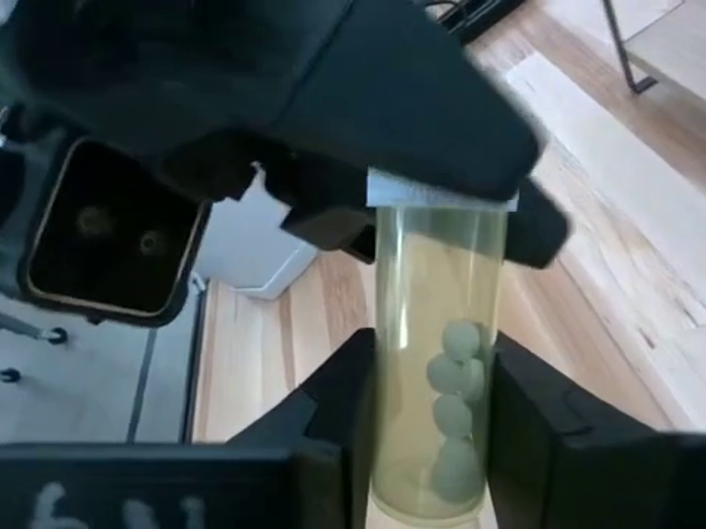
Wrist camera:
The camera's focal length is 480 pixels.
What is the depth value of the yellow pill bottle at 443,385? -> That's 79 millimeters.
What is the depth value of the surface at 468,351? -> That's 79 millimeters.
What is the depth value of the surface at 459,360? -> That's 79 millimeters.
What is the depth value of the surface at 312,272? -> That's 527 millimeters.
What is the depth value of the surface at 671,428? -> That's 244 millimeters.
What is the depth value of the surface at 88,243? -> That's 125 millimeters.
